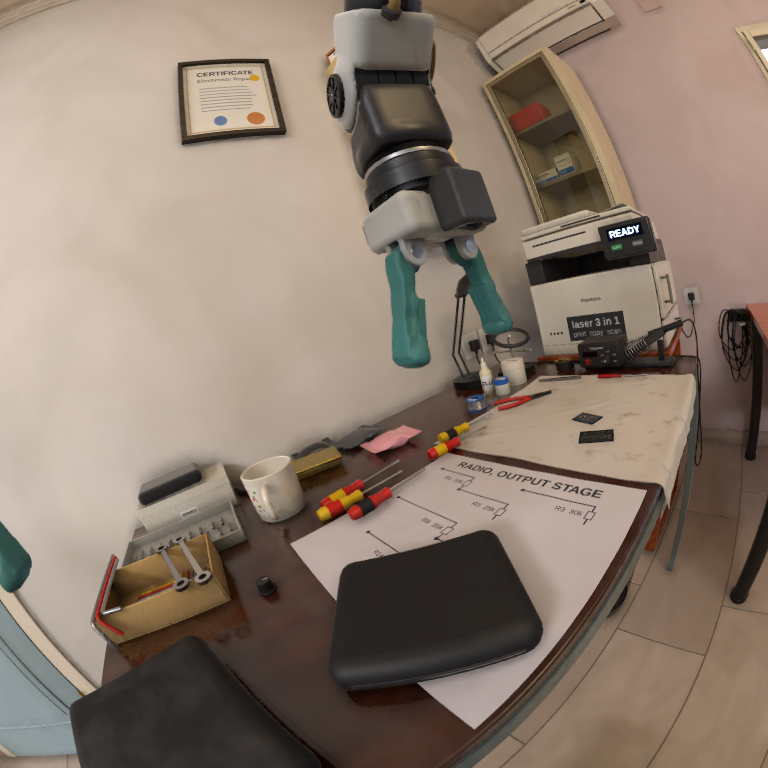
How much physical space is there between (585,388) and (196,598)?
2.700ft

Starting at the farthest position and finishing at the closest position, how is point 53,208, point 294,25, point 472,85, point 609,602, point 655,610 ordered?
point 472,85 → point 294,25 → point 655,610 → point 53,208 → point 609,602

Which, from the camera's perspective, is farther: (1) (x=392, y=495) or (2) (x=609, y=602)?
(1) (x=392, y=495)

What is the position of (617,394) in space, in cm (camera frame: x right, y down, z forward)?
(48.7, 2.2, 57.7)

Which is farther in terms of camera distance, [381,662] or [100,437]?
[100,437]

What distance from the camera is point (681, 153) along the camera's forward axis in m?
0.85

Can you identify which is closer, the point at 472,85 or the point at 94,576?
the point at 94,576

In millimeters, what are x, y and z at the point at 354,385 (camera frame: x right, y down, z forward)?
(-78, 4, 884)

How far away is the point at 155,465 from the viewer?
0.61 m

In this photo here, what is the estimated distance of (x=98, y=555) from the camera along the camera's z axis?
20.02 inches

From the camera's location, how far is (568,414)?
1.895 ft

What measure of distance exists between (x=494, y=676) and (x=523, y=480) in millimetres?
293

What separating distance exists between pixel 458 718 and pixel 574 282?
1059 mm

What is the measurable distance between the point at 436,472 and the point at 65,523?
84.8cm

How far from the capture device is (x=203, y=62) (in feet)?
1.83

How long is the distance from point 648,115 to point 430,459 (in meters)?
1.94

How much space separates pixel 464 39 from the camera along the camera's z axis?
1.23 m

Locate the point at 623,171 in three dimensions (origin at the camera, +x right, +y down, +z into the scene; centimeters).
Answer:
(123.8, -109.9, 115.6)

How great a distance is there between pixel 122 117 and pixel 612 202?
1.78 meters

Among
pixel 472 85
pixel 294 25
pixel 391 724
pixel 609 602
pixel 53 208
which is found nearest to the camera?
pixel 391 724

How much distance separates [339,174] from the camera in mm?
846

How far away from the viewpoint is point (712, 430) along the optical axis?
116.4 centimetres

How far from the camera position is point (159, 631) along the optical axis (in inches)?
10.37
